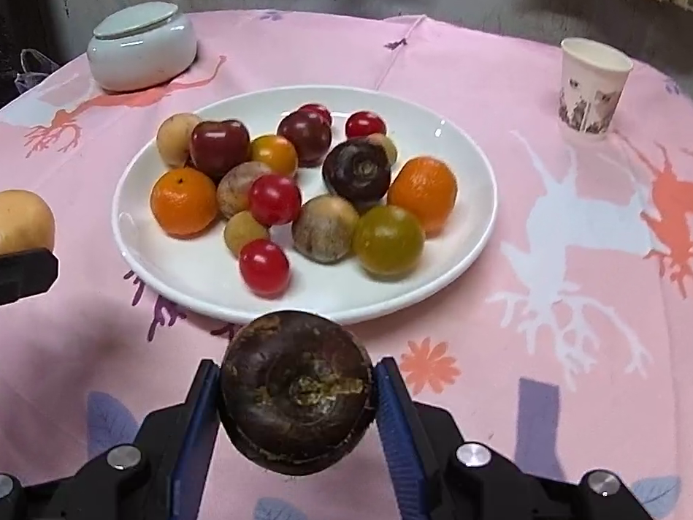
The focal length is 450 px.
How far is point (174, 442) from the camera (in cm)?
8.2
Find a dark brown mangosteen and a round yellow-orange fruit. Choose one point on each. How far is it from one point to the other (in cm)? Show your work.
Dark brown mangosteen: pixel (298, 390), depth ≈ 10.5 cm
Round yellow-orange fruit: pixel (6, 224), depth ≈ 15.5 cm
Difference across the image ≈ 12.8 cm
Depth difference = 15.5 − 10.5 = 5.0 cm
Distance = √(difference across the image² + depth difference²) = √(12.8² + 5.0²) = 13.7 cm
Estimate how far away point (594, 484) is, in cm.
6.1
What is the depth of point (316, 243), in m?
0.255
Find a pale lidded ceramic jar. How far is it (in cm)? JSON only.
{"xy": [140, 44], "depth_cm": 44.7}
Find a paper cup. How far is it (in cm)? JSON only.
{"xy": [592, 88], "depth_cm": 31.5}
